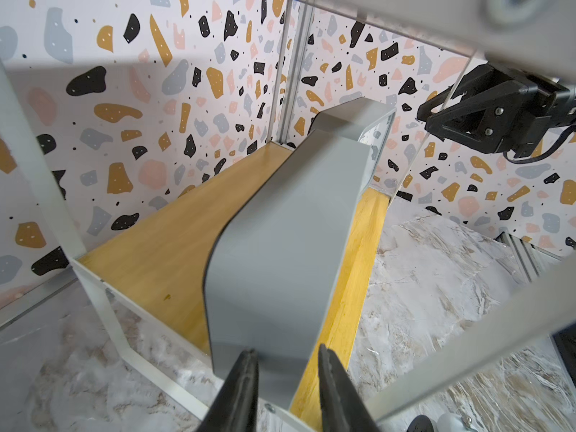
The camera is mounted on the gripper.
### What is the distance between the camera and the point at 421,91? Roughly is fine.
Maybe 25 inches.

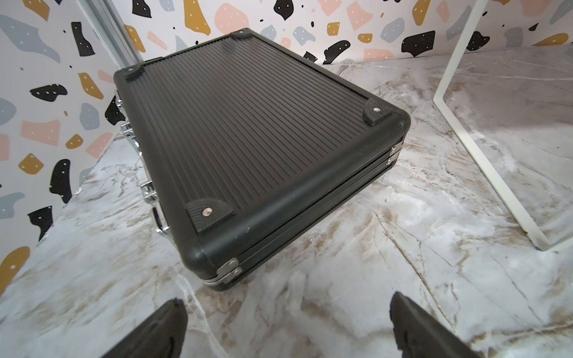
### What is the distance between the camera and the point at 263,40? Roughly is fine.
Maybe 12 inches.

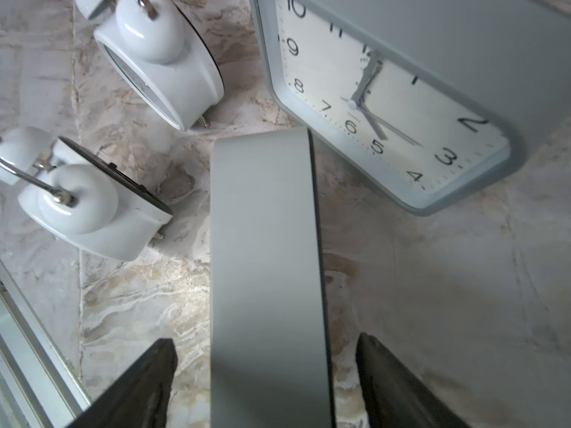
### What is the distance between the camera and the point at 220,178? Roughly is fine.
Maybe 4 inches.

